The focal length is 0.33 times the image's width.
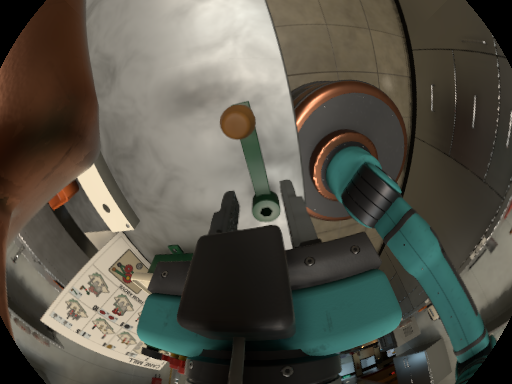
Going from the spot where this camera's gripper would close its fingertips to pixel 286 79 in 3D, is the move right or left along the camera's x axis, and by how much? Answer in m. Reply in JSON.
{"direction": "right", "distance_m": 0.027}

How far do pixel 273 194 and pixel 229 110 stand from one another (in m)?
0.123

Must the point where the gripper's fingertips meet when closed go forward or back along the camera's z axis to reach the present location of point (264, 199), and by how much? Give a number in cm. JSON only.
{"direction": "forward", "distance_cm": 3.2}

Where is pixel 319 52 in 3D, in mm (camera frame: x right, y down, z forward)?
(339, -746, 657)

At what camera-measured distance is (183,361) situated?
0.465 feet

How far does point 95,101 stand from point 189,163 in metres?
0.187

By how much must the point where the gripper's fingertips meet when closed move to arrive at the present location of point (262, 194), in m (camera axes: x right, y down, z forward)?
(0.005, 0.001, 0.042)

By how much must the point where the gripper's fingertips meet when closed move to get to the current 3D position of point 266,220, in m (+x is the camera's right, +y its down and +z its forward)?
(0.010, 0.033, 0.047)

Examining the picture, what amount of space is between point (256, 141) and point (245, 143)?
1.1 cm

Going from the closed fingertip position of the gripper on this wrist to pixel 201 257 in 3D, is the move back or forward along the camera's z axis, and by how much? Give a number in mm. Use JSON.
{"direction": "back", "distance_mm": 108}

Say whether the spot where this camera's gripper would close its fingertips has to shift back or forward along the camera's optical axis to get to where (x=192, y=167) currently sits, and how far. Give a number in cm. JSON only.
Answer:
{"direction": "forward", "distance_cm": 3.2}

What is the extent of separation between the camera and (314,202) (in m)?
0.641

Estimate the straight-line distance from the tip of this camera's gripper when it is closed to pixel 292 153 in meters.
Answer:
0.063

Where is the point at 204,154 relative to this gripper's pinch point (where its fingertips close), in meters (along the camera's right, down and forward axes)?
(-0.060, -0.044, 0.024)

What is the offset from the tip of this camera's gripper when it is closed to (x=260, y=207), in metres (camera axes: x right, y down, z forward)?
(0.003, 0.016, 0.036)

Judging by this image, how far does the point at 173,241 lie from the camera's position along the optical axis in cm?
26.6

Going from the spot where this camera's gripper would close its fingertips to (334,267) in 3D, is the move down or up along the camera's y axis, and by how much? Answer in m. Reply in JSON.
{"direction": "down", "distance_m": 0.028}

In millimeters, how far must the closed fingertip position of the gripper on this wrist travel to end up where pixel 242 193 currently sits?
56

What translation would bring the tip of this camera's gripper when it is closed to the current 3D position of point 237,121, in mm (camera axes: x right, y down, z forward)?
(-14, -46, -58)

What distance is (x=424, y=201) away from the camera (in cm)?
78.4
